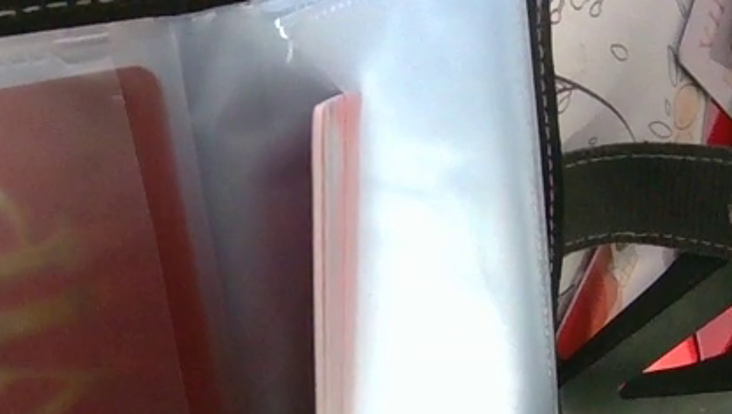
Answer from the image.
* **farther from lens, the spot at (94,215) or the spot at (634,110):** spot at (634,110)
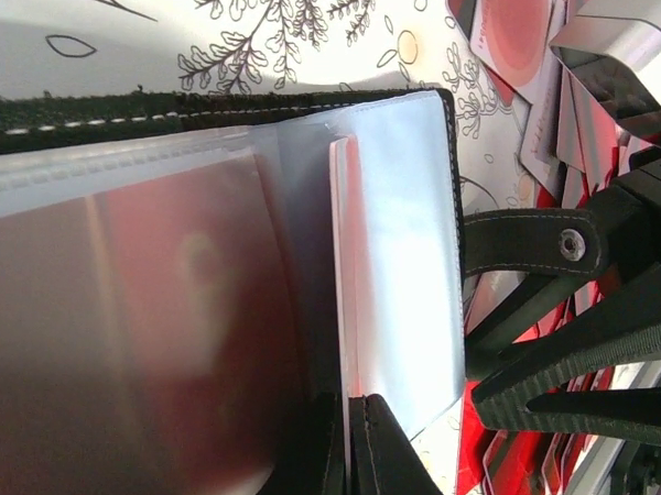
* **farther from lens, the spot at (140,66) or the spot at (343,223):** spot at (343,223)
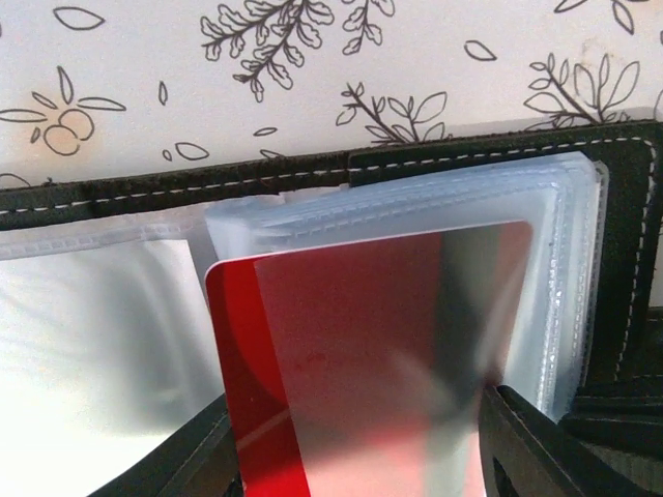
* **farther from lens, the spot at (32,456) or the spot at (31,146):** spot at (32,456)
